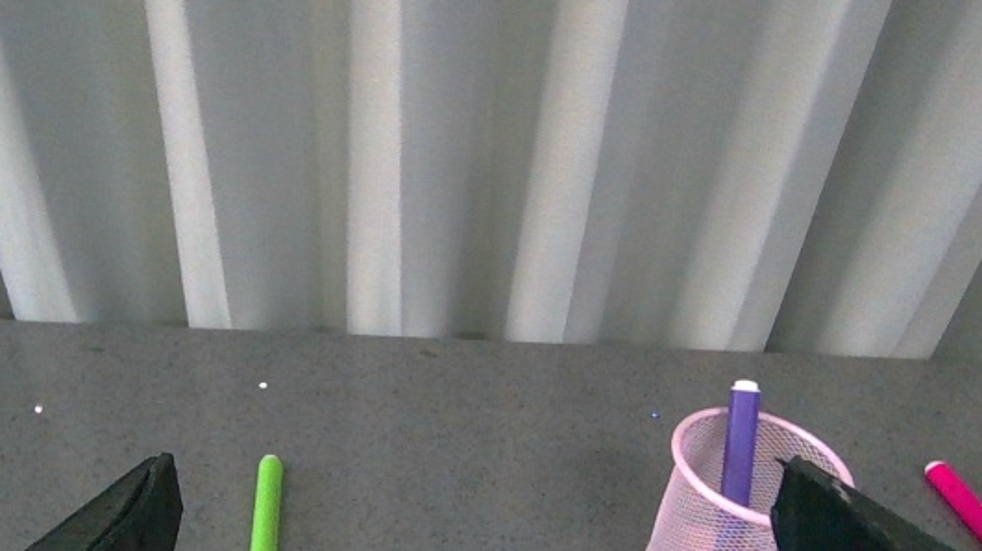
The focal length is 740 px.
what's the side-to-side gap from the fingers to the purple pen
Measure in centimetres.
18.1 right

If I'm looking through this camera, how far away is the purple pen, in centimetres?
40.6

